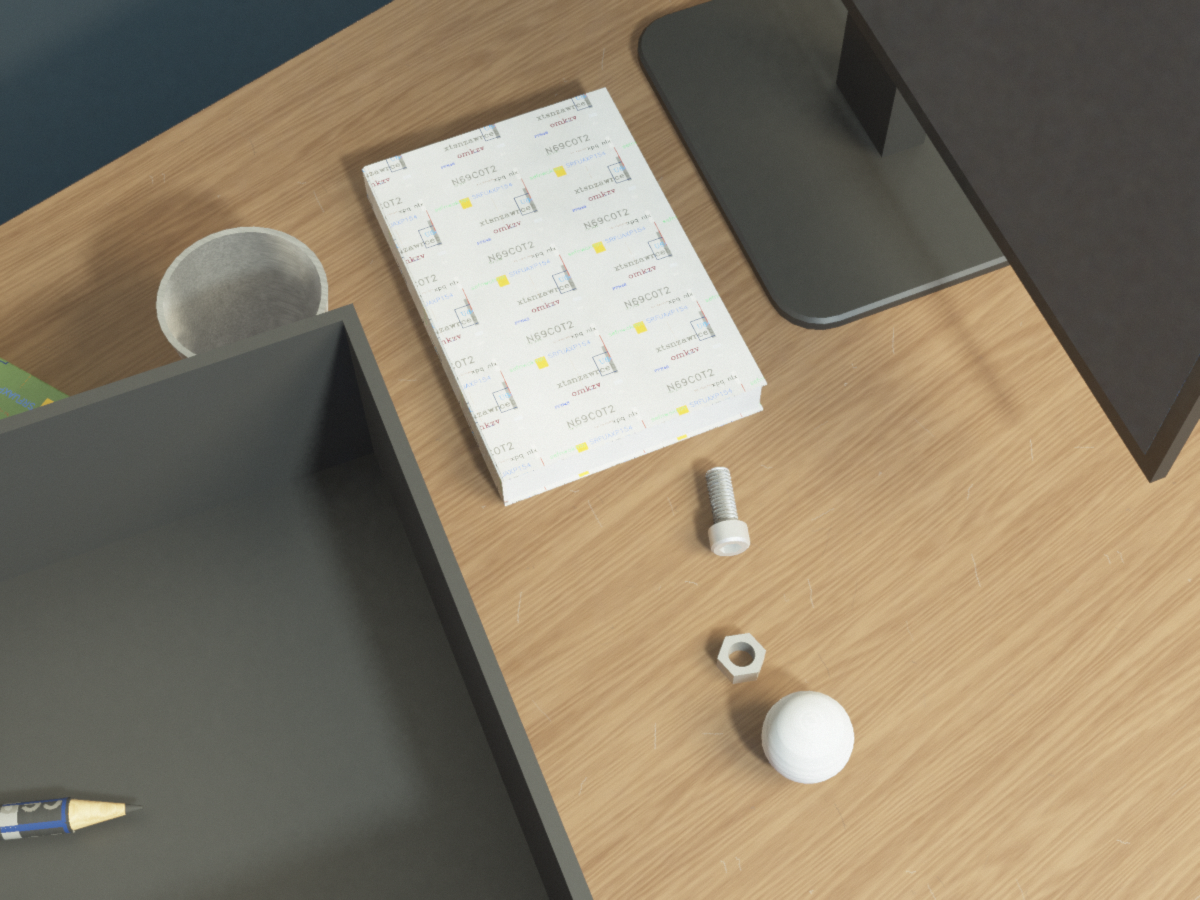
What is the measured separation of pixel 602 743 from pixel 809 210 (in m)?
0.306

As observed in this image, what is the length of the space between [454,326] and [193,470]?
146mm

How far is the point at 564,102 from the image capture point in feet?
3.087

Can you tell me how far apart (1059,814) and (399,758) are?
0.291 metres

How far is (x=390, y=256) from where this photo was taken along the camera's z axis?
3.032 feet

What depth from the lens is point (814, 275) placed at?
0.905 meters

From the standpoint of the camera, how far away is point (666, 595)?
2.724ft

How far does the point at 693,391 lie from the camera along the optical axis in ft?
2.803

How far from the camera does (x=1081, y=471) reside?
33.90 inches

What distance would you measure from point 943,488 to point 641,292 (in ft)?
0.577

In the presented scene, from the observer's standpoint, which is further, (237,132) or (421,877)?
(237,132)

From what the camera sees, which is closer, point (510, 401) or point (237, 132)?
point (510, 401)

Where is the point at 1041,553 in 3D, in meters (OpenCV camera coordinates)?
(0.208, 0.049, 0.840)

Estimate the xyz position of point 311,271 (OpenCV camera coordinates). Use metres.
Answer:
(-0.135, -0.083, 0.831)

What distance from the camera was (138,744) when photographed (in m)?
0.793

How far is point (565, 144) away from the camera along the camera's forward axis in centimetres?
92.7

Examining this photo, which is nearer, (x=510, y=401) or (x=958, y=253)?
(x=510, y=401)
